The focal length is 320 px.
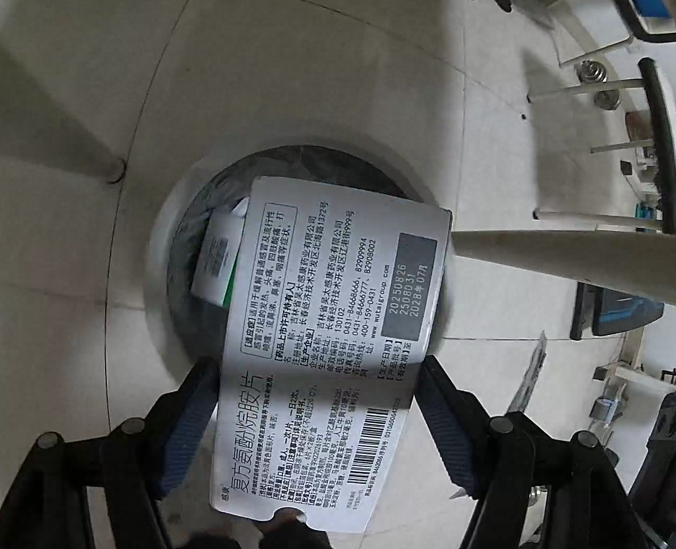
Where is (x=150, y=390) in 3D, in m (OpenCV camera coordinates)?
(-0.333, 0.211, 0.483)

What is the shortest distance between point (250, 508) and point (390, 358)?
0.319 feet

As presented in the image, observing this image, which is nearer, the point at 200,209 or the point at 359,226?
the point at 359,226

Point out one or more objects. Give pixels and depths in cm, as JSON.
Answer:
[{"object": "round white trash bin", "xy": [161, 254], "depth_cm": 26.4}, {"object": "flat white medicine box", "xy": [329, 333], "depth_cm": 11.5}]

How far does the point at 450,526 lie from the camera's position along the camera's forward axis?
2.857 ft

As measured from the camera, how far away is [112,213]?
1.424ft

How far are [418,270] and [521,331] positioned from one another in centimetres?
91.4

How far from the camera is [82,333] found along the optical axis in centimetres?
42.4

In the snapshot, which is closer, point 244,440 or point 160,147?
point 244,440

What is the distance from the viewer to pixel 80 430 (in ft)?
1.378

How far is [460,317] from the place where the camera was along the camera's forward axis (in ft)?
2.373

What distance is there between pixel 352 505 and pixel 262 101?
59.4cm

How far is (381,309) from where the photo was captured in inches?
4.55

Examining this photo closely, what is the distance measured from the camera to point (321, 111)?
1.828ft

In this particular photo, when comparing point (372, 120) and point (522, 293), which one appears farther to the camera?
point (522, 293)

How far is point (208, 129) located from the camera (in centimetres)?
48.5

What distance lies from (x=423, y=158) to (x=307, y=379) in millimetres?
629

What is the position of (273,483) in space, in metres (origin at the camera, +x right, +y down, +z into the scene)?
(-0.027, 0.091, 0.117)
